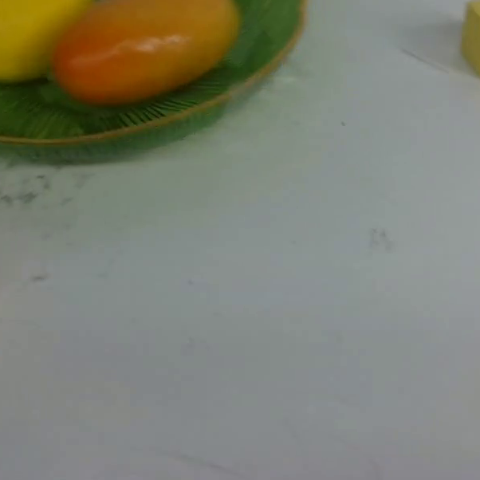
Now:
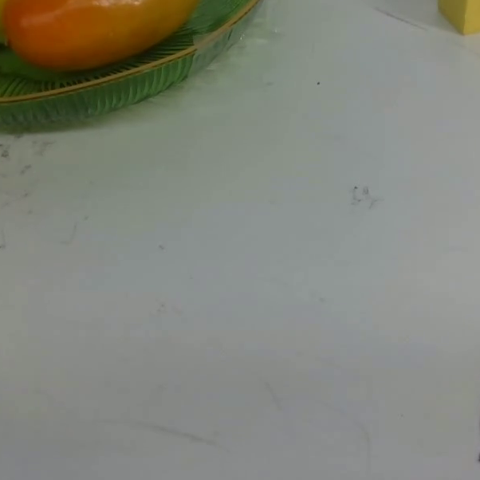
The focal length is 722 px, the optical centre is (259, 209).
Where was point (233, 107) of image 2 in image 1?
[262, 147]
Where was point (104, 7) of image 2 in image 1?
[149, 52]
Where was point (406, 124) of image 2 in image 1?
[427, 172]
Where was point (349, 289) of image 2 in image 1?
[367, 336]
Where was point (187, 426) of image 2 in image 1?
[213, 464]
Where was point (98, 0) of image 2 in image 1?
[144, 46]
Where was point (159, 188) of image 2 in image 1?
[191, 227]
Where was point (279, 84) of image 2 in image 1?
[306, 125]
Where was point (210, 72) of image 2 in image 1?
[240, 111]
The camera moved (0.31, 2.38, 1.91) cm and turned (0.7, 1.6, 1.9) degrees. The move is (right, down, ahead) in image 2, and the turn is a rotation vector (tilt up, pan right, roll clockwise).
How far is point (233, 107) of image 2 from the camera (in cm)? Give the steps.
Match in image 1: (262, 147)
Lens distortion: small
Corrected for the turn = (262, 147) rotated by (-0.7, -1.6, -1.9) degrees = (240, 156)
Parallax in y = 156 - 107 = 49 px
Pixels from centre = 156 - 209 = -53 px
Depth = (focal length × move down - pixels from centre × move ahead) / parallax = (722 × 2.38 - (-53) × 1.91) / 49 = (1718.36 - (-101.23)) / 49 = 1819.59 / 49 = 37.1 cm
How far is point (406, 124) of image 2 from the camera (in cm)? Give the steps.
Match in image 1: (427, 172)
Lens distortion: small
Corrected for the turn = (427, 172) rotated by (-0.7, -1.6, -1.9) degrees = (405, 176)
Parallax in y = 176 - 124 = 52 px
Pixels from centre = 176 - 209 = -33 px
Depth = (focal length × move down - pixels from centre × move ahead) / parallax = (722 × 2.38 - (-33) × 1.91) / 52 = (1718.36 - (-63.03)) / 52 = 1781.39 / 52 = 34.3 cm
